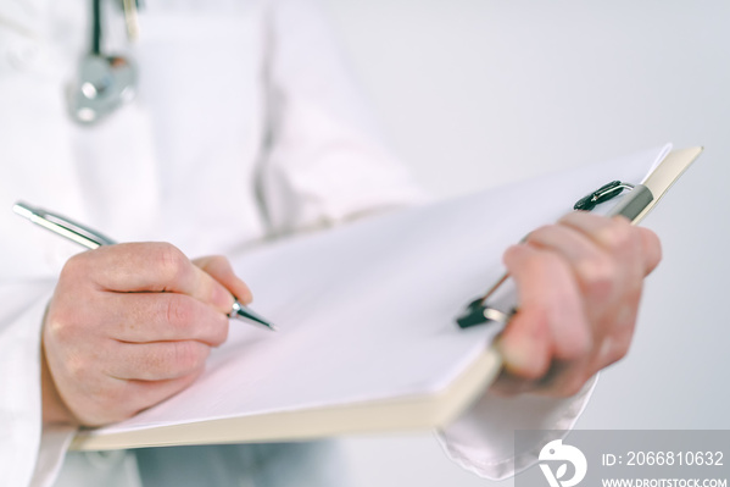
To fit around the stethoscope chest piece at 101,87, the fingers should spread 49 mm.
For the stethoscope chest piece at 101,87 versus the silver pen at 99,241, the deeper object is the stethoscope chest piece.
Lengthwise, the clipboard at 369,321 comes in at around 280 mm.
Measured from the camera, the clipboard at 369,321 is 375 mm away.
